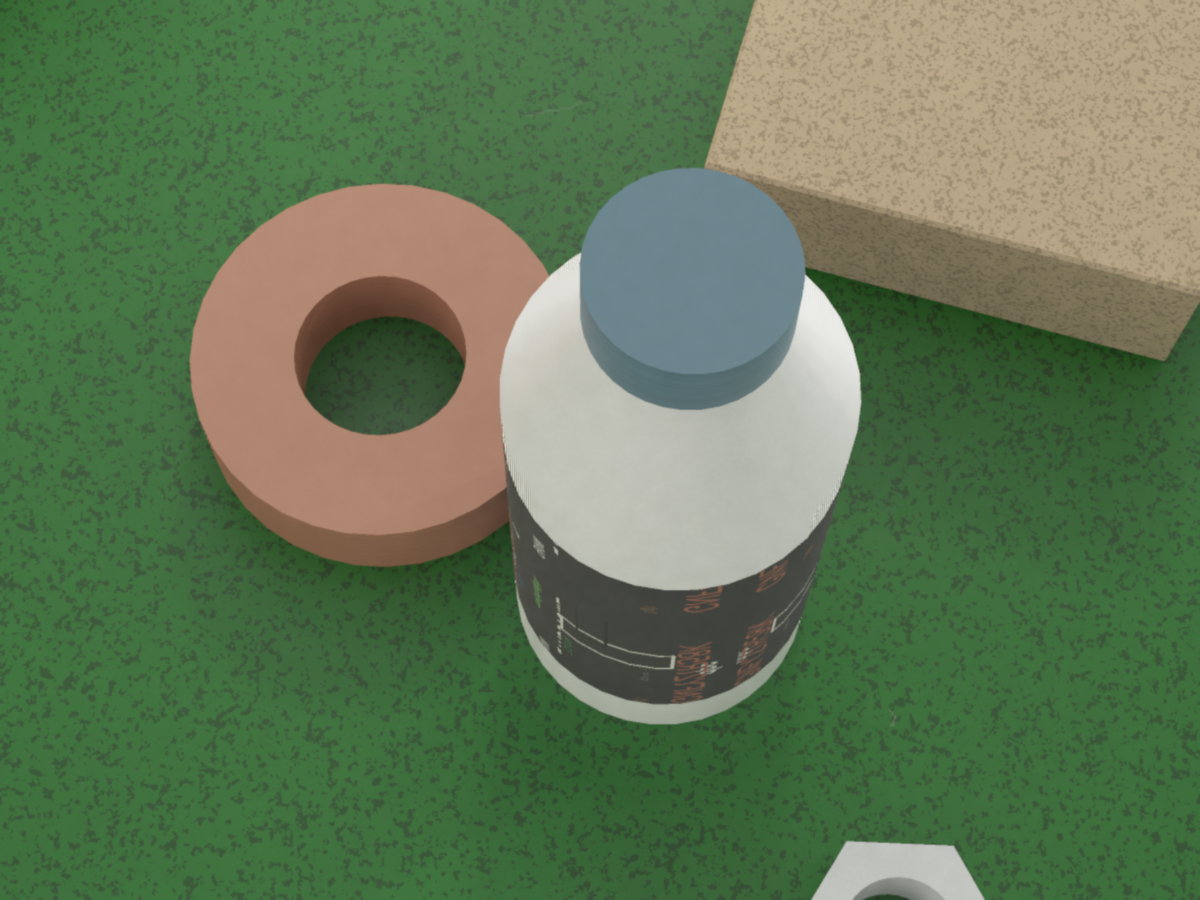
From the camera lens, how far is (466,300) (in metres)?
0.45

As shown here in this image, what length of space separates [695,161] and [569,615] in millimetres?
123

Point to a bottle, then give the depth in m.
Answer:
(674,448), 0.337 m

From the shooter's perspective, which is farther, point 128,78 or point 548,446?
point 128,78

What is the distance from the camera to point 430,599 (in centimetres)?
45.3

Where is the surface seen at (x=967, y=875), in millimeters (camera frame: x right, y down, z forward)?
(63, 73, 418)

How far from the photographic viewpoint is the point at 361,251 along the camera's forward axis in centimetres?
45.6

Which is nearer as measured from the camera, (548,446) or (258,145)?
(548,446)

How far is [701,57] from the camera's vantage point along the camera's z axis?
0.49 m

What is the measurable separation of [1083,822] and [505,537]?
0.12 meters

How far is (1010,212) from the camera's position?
0.45 meters

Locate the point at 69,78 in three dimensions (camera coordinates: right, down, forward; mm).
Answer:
(-107, -75, 490)

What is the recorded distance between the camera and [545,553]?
1.242 feet

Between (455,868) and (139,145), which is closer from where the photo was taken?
(455,868)

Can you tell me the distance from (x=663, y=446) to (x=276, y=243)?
0.473ft

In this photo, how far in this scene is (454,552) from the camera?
45.5 cm

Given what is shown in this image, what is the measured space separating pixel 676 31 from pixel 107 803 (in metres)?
0.19

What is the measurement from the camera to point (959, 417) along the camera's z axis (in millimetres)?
466
